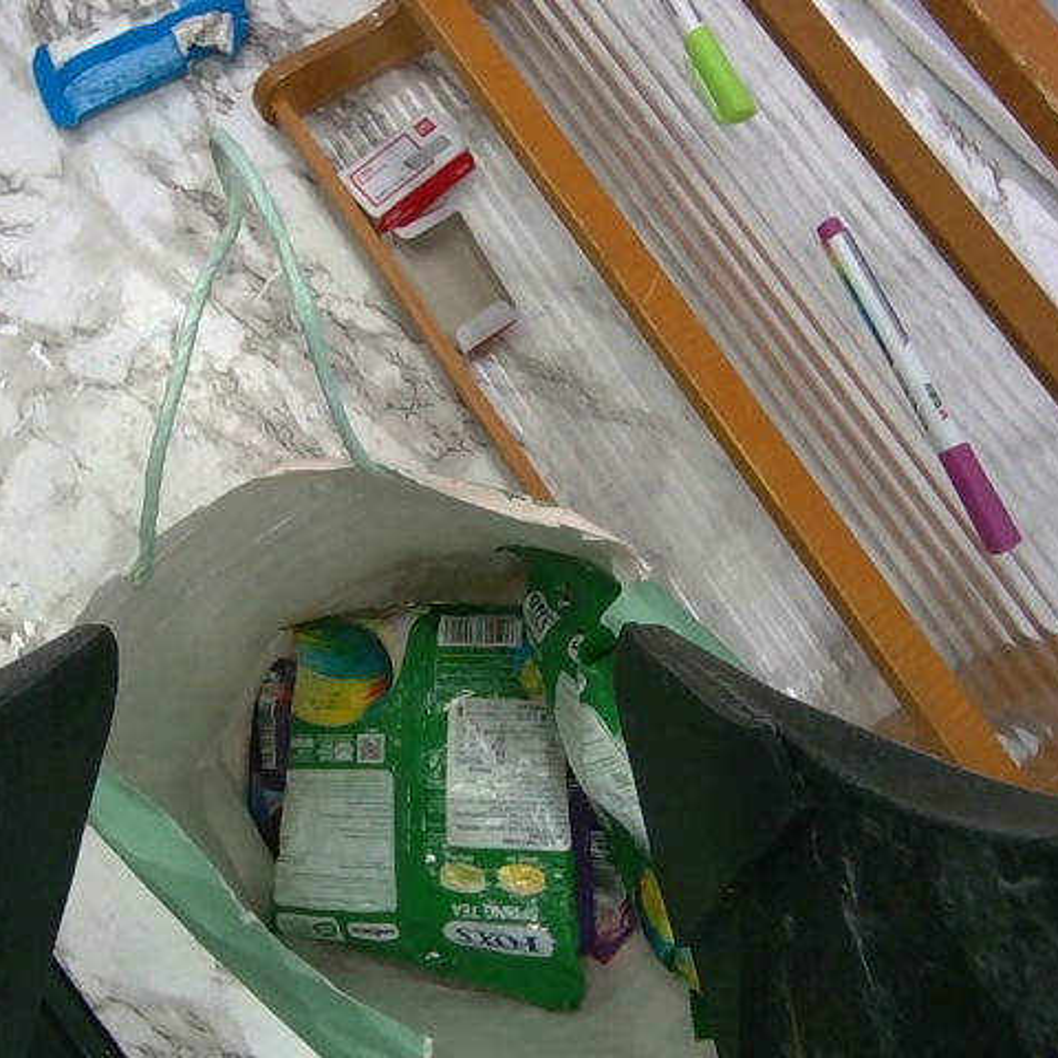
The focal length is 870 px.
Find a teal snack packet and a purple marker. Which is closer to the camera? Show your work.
Teal snack packet: pixel (428, 827), depth ~ 35.2 cm
Purple marker: pixel (990, 519), depth ~ 31.4 cm
Compare the depths: 31.4 < 35.2
Closer: purple marker
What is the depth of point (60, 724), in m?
0.122
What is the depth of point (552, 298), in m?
0.499
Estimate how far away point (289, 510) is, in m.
0.250
